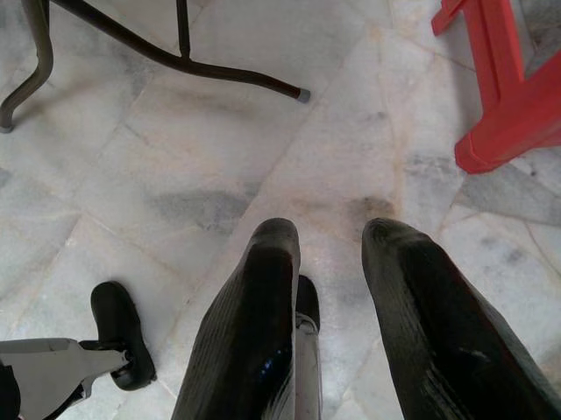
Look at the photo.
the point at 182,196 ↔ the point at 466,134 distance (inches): 21.6
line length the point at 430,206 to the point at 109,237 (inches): 24.5
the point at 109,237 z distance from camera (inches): 27.1
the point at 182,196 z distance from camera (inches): 27.3
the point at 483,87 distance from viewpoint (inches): 23.1
